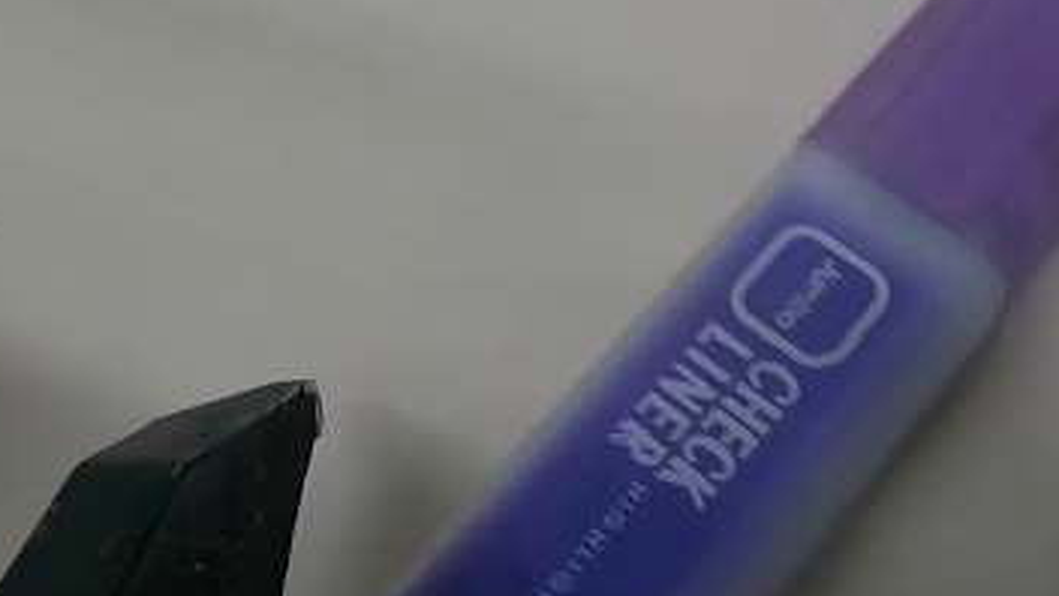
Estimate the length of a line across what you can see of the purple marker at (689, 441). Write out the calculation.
Physical span ≈ 2.5 cm
Opposite edges: (598, 366), (817, 546)
Span in pixels = √((817 − 598)² + (546 − 366)²) = 283 px
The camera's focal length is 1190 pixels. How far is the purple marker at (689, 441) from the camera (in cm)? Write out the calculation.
Depth = focal length × physical span / span in pixels = 1190 × 2.5 / 283 = 10.5 cm
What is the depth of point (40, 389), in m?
0.124
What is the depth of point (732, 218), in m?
0.114
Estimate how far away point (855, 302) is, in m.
0.106
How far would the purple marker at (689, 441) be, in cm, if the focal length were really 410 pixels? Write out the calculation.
Depth = focal length × physical span / span in pixels = 410 × 2.5 / 283 = 3.6 cm
